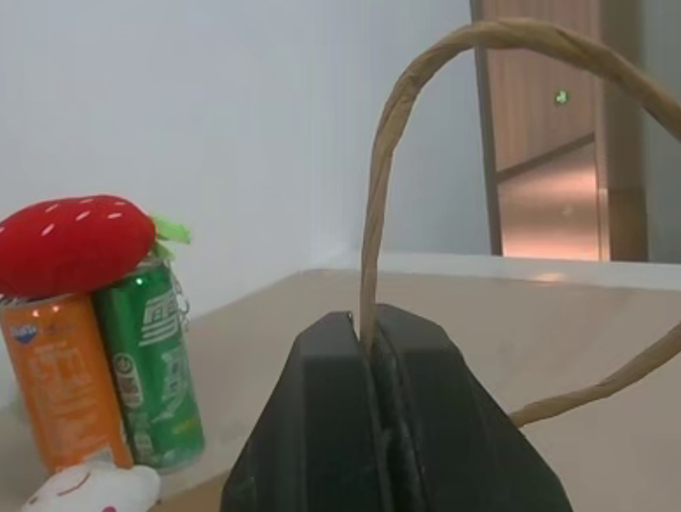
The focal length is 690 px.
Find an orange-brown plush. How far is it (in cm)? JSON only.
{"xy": [65, 245], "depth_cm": 40.6}
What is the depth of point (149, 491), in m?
0.394
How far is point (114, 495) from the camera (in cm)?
38.2
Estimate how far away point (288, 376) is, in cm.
7.7
